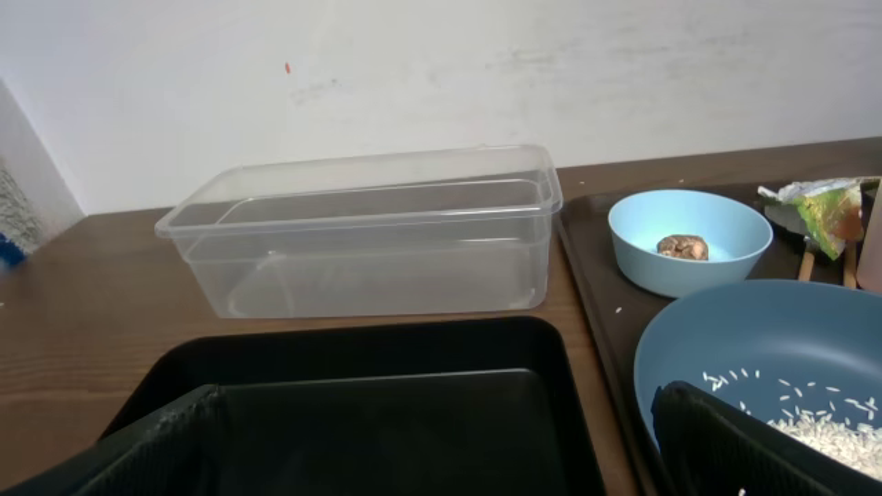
(1) How far does the TCP still need to travel forward to reach the level of the small light-blue bowl at 656,214? Roughly is fine.
Solution: 309 millimeters more.
(2) what sideways move puts the gripper in line with the small light-blue bowl at 656,214? Roughly is fine.
Solution: Something like 194 millimeters to the right.
